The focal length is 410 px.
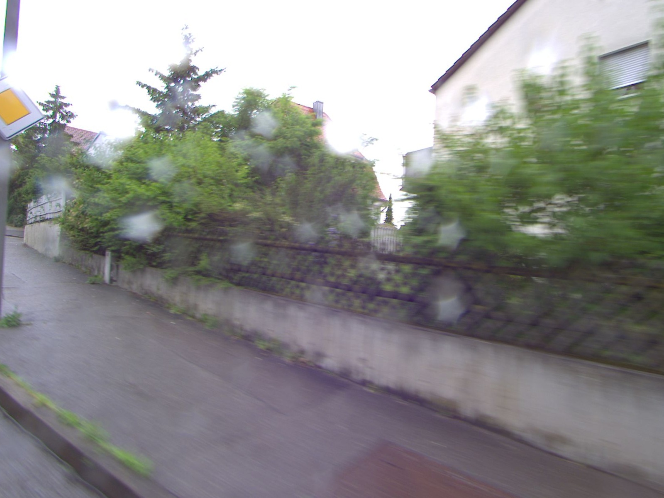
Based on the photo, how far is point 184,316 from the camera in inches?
268

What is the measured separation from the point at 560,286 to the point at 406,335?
1451 mm

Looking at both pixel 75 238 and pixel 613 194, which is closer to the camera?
pixel 613 194

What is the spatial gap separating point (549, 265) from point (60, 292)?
8.44 metres

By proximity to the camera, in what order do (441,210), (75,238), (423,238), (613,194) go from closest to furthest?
(613,194) < (441,210) < (423,238) < (75,238)

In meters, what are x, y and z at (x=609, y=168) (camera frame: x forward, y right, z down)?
(3.09, 2.10, -0.58)

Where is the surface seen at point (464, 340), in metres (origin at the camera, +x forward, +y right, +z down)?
(3.78, 1.24, 0.82)

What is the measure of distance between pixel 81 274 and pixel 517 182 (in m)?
10.7

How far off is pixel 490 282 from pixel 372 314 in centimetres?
145

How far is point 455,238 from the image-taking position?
13.4 ft

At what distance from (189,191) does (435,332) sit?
237 inches

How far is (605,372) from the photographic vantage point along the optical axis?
303 cm

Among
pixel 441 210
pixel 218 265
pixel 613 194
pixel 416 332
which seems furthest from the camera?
pixel 218 265

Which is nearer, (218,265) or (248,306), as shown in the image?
(248,306)

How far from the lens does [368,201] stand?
882 cm

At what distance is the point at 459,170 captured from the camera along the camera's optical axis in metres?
4.68

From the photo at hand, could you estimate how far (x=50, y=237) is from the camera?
13.8m

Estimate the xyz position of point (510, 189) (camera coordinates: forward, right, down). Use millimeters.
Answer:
(3967, 1731, -556)

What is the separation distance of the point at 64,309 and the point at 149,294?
5.18ft

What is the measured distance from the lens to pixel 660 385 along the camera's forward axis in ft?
9.46

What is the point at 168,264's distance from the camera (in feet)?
24.5

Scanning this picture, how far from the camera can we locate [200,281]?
648 cm

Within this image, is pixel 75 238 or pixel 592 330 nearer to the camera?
pixel 592 330
